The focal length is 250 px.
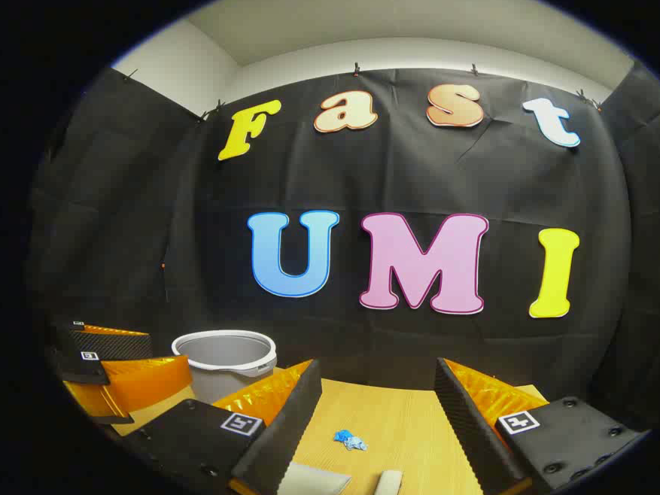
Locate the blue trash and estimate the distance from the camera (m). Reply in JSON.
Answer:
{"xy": [349, 439], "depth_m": 0.345}

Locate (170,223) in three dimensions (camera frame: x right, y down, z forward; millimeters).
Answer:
(-736, -131, 917)

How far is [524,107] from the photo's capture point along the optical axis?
47.5 cm

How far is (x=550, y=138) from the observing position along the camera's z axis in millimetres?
439

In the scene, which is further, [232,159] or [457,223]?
[232,159]

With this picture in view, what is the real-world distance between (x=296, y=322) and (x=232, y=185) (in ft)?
1.937

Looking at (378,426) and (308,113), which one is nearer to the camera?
(378,426)

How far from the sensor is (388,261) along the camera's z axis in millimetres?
609

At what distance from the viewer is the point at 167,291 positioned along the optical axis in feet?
3.004

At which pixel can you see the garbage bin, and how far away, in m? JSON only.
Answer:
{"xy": [224, 356], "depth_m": 0.456}

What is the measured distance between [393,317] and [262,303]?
1.380ft

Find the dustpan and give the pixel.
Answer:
[309, 484]

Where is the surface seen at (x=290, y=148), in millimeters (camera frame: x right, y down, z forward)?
(-146, -376, 744)

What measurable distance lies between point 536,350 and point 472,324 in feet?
0.806

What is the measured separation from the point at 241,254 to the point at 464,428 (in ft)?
2.652

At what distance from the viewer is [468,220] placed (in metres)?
0.536

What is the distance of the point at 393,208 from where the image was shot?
61.7 cm

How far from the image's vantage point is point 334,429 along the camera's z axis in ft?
1.281

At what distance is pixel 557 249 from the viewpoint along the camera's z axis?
0.432 metres

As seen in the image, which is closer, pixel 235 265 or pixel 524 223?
pixel 524 223
